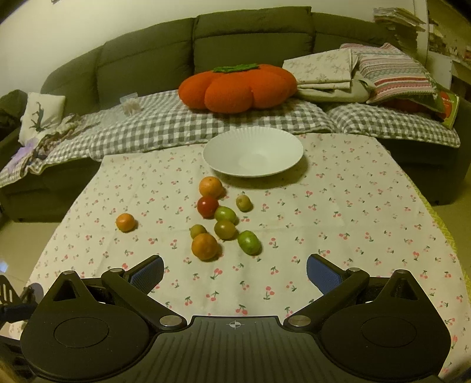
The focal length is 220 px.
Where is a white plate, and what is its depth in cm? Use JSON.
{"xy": [255, 150], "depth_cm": 51.0}
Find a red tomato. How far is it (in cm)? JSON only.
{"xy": [206, 205], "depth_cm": 35.8}
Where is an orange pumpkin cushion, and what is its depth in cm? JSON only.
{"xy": [224, 89], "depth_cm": 51.8}
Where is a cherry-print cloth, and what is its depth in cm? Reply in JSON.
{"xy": [347, 205], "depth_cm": 35.6}
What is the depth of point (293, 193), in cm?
39.2
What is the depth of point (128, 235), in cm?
35.9
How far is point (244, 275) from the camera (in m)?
0.28
